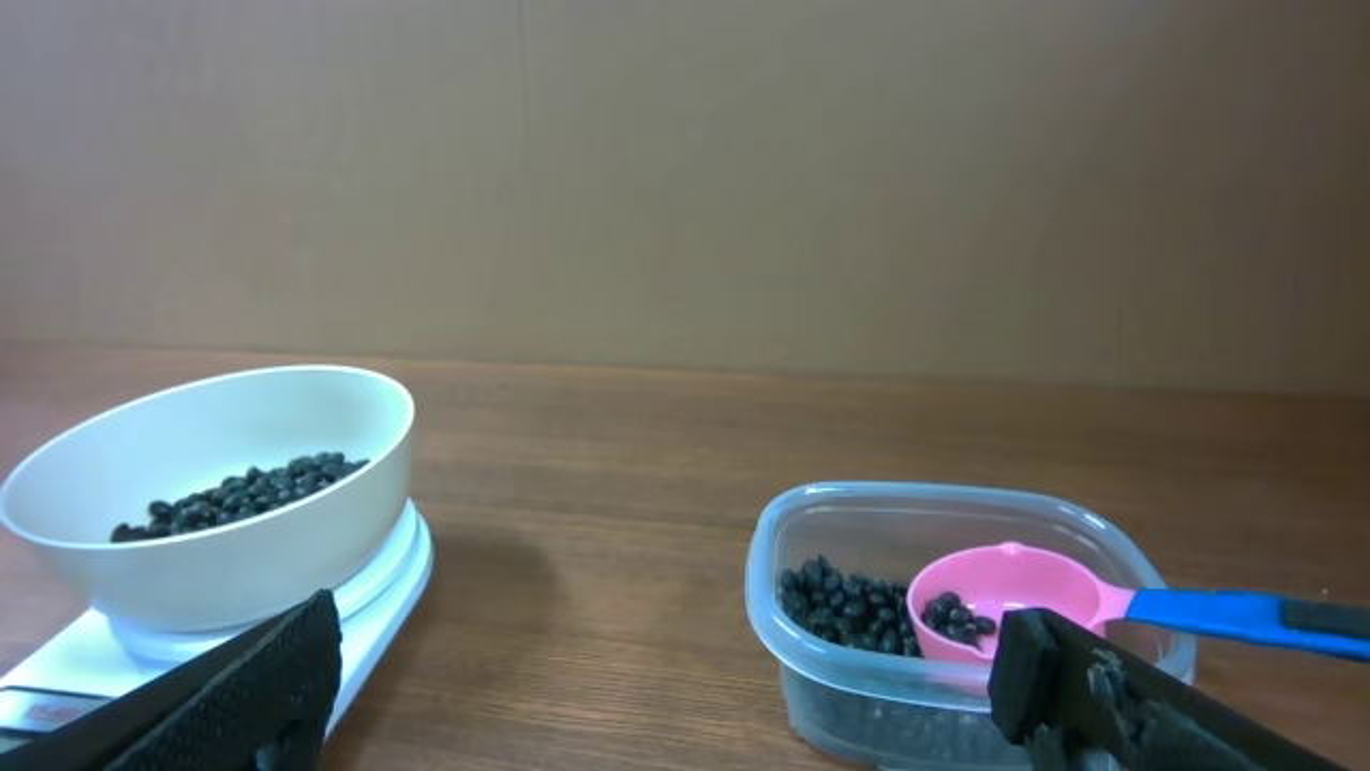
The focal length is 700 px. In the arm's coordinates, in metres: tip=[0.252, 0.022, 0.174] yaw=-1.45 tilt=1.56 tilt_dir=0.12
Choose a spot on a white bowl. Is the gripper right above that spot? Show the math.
White bowl: at (206, 579)
Where the gripper would land: below the image
Gap right in the image ≈ -0.183 m
Gap up in the image ≈ 0.135 m
Image right, in the arm's axes = (cos(yaw), sin(yaw)) = (cos(-1.45), sin(-1.45)) = (0.121, -0.993)
Image up, in the arm's axes = (-sin(yaw), cos(yaw)) = (0.993, 0.121)
Move = gap right * image right + gap up * image up = -0.183 * (0.121, -0.993) + 0.135 * (0.993, 0.121) = (0.112, 0.198) m
Target = tip + move = (0.252, 0.022) + (0.112, 0.198) = (0.364, 0.220) m
Length of the move = sqrt(0.112^2 + 0.198^2) = 0.227 m
Lined up (within 0.02 m)? 0.227 >= 0.02, so no
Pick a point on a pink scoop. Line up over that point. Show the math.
Pink scoop: at (1011, 577)
Where the gripper would land: below the image
Gap right in the image ≈ 0.145 m
Gap up in the image ≈ 0.173 m
Image right, in the arm's axes = (cos(yaw), sin(yaw)) = (cos(-1.45), sin(-1.45)) = (0.121, -0.993)
Image up, in the arm's axes = (-sin(yaw), cos(yaw)) = (0.993, 0.121)
Move = gap right * image right + gap up * image up = 0.145 * (0.121, -0.993) + 0.173 * (0.993, 0.121) = (0.189, -0.123) m
Target = tip + move = (0.252, 0.022) + (0.189, -0.123) = (0.441, -0.101) m
Length of the move = sqrt(0.189^2 + (-0.123)^2) = 0.225 m
Lined up to begin with (within 0.02 m)? 0.225 >= 0.02, so no
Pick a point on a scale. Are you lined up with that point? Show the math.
Scale: at (101, 656)
Where the gripper would land: below the image
Gap right in the image ≈ -0.259 m
Gap up in the image ≈ 0.153 m
Image right, in the arm's axes = (cos(yaw), sin(yaw)) = (cos(-1.45), sin(-1.45)) = (0.121, -0.993)
Image up, in the arm's axes = (-sin(yaw), cos(yaw)) = (0.993, 0.121)
Move = gap right * image right + gap up * image up = -0.259 * (0.121, -0.993) + 0.153 * (0.993, 0.121) = (0.121, 0.276) m
Target = tip + move = (0.252, 0.022) + (0.121, 0.276) = (0.373, 0.298) m
Length of the move = sqrt(0.121^2 + 0.276^2) = 0.301 m
Lined up (within 0.02 m)? 0.301 >= 0.02, so no
